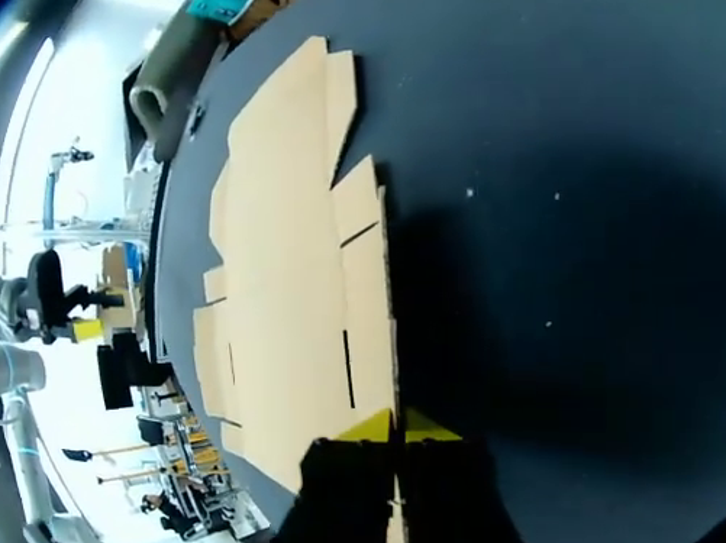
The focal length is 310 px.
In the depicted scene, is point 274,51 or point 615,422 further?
point 274,51

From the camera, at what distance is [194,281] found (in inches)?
16.13

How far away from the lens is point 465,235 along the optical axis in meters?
0.13

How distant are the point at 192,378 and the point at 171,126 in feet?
5.79

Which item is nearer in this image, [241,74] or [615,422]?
[615,422]

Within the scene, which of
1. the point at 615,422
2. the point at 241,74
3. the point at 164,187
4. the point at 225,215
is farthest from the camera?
the point at 164,187

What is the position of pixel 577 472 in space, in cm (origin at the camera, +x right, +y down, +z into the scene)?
(8.6, 8.1, 8.0)

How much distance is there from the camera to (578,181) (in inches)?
3.62

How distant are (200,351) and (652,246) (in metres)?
0.45

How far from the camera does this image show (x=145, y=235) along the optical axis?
3.797 ft

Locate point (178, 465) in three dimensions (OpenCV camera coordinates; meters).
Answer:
(-1.775, 1.725, 2.006)

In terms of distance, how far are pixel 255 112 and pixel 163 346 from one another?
55.64 inches

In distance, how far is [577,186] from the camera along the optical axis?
0.304ft

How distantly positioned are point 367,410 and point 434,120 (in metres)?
0.15

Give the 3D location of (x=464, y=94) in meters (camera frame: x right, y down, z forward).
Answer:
(0.048, -0.091, 0.129)

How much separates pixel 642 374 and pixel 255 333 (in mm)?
258

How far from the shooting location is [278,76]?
0.26m

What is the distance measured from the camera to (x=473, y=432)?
0.12 meters

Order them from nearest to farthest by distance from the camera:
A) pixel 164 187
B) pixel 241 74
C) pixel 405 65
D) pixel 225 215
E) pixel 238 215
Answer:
pixel 405 65 < pixel 238 215 < pixel 225 215 < pixel 241 74 < pixel 164 187

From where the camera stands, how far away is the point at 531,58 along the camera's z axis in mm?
103

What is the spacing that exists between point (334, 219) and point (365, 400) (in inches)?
3.98

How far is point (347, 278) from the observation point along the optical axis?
15.9cm
